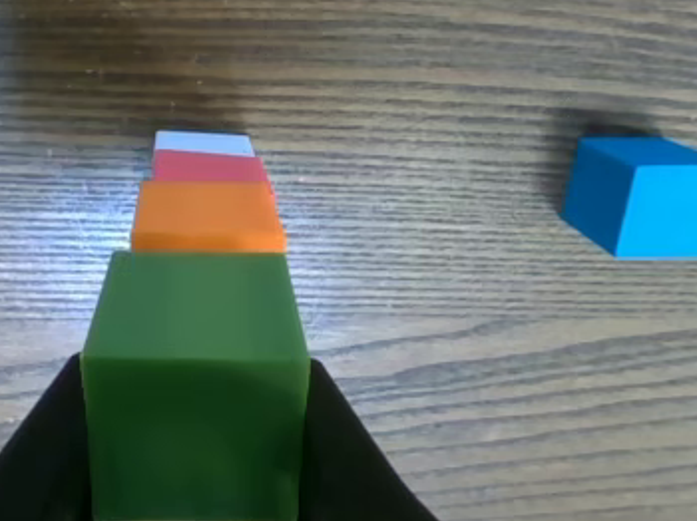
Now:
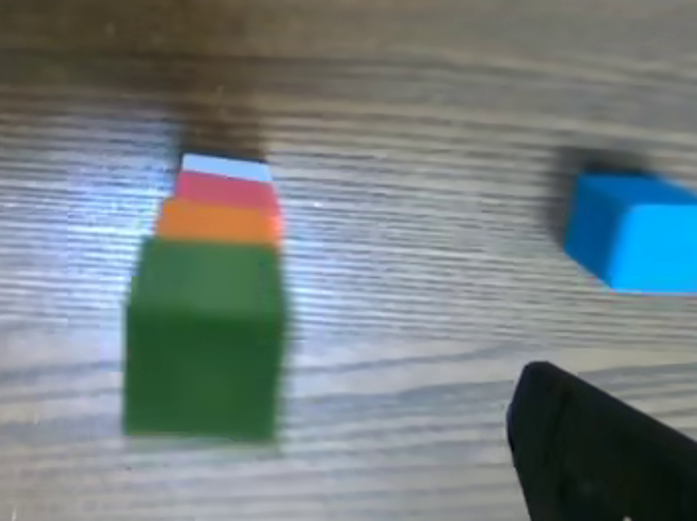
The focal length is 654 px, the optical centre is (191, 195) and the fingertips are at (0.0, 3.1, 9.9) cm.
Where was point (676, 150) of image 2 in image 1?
[677, 107]
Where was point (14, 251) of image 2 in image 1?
out of view
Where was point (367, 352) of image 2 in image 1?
[360, 334]
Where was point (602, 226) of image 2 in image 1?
[604, 191]
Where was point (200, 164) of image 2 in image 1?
[176, 141]
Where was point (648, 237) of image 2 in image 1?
[652, 202]
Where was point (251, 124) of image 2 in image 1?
[230, 95]
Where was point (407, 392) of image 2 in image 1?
[402, 373]
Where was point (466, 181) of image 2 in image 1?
[460, 149]
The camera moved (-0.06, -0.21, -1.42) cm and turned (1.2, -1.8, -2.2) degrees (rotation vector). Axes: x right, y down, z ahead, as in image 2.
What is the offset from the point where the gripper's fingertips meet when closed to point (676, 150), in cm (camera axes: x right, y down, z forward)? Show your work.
In image 1: (677, 107)
Lens distortion: small
Without the rotation = (677, 107) rotated by (-1.2, 1.8, 2.2) degrees = (711, 138)
Parallax in x = 711 - 676 = 35 px
Pixels from centre = 711 - 191 = 520 px
Depth = (focal length * move right - pixels from centre * move ahead) / parallax = (654 * (-0.06) - 520 * (-1.42)) / 35 = (-39.24 - (-738.4)) / 35 = 699.16 / 35 = 20.0 cm
Right of the camera: about 15.0 cm
Down from the camera: about -1.4 cm
From the fingertips = (right, down, depth) - fingertips = (15.0, -1.4, 20.0) - (0.0, 3.1, 9.9) = (15.0, -4.5, 10.1) cm
Between the fingers? no
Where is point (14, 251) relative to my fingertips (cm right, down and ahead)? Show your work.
In image 1: out of view, so can't triangulate
Depth by eye: about 20.9 cm
Right of the camera = (x - centre x) * depth / focal length = (14 - 191) * 20.9 / 654 = -5.7 cm
Down from the camera = (y - centre y) * depth / focal length = (251 - 195) * 20.9 / 654 = 1.8 cm
From the fingertips = (right, down, depth) - fingertips = (-5.7, 1.8, 20.9) - (0.0, 3.1, 9.9) = (-5.7, -1.3, 11.0) cm
Between the fingers? no
